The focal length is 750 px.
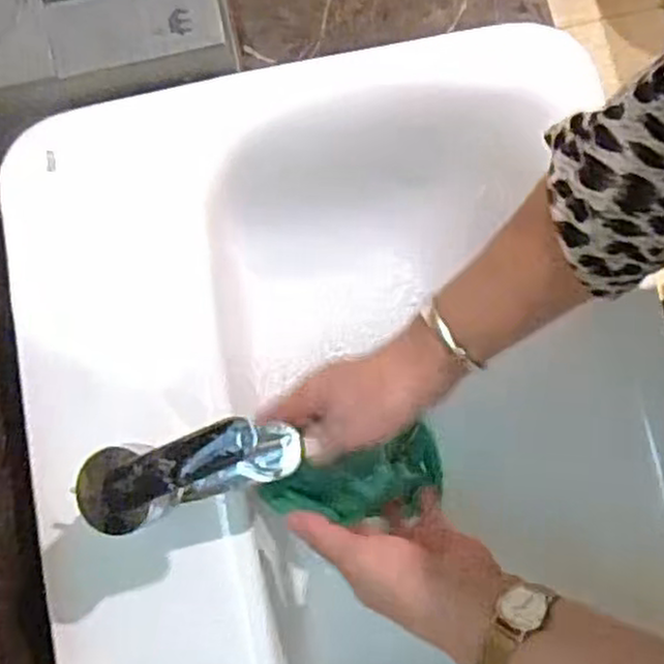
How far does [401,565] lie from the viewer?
41.2 centimetres

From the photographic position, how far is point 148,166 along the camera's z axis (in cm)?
55.3

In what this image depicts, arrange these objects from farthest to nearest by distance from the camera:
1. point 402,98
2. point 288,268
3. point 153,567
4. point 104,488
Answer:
1. point 288,268
2. point 402,98
3. point 153,567
4. point 104,488

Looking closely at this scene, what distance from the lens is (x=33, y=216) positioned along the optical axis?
0.539m

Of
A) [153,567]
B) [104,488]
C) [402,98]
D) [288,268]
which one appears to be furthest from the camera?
[288,268]

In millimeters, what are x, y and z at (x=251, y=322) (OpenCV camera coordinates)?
(-66, -9, 623)

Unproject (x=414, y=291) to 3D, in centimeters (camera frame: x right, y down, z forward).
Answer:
(6.9, -3.5, 62.8)

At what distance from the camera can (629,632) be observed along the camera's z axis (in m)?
0.372

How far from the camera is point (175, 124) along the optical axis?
1.811 feet

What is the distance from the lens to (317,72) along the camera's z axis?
0.550 meters

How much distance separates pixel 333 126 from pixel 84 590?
14.44 inches

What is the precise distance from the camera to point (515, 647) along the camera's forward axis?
0.371 metres

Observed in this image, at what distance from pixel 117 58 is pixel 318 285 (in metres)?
0.231

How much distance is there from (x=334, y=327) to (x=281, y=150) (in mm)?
153

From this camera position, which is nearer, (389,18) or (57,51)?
(57,51)

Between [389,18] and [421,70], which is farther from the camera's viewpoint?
[389,18]

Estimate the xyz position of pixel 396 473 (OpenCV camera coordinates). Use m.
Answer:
(0.048, 0.104, 0.561)

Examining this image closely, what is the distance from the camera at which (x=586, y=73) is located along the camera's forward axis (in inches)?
21.06

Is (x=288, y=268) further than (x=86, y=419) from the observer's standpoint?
Yes

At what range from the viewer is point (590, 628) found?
37.3cm

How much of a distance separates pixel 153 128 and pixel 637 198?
13.85 inches

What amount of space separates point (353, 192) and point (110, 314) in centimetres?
20.9

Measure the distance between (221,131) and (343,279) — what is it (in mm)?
157
